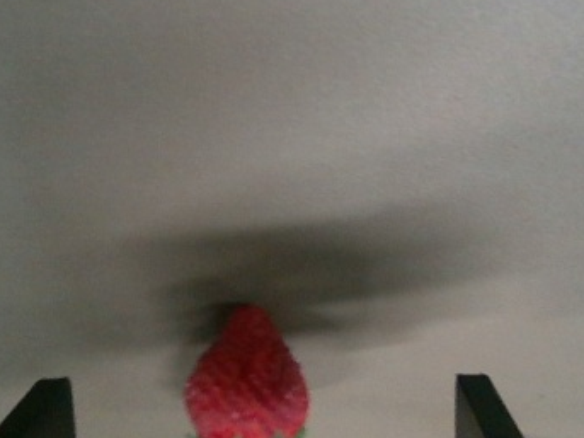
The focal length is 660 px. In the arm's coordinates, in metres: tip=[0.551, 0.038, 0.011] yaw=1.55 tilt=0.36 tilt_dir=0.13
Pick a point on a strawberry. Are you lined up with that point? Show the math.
Strawberry: at (247, 387)
Where the gripper would land: (265, 387)
Error right in the image ~ -0.005 m
Error up in the image ~ 0.003 m
Image right, in the arm's axes = (cos(yaw), sin(yaw)) = (cos(1.55), sin(1.55)) = (0.021, 1.000)
Image up, in the arm's axes = (-sin(yaw), cos(yaw)) = (-1.000, 0.021)
Move = error right * image right + error up * image up = -0.005 * (0.021, 1.000) + 0.003 * (-1.000, 0.021) = (-0.003, -0.005) m
New position = tip + move = (0.551, 0.038) + (-0.003, -0.005) = (0.548, 0.033) m
Distance to move = sqrt((-0.003)**2 + (-0.005)**2) = 0.006 m
Lined up (within 0.02 m)? 0.006 < 0.02, so yes
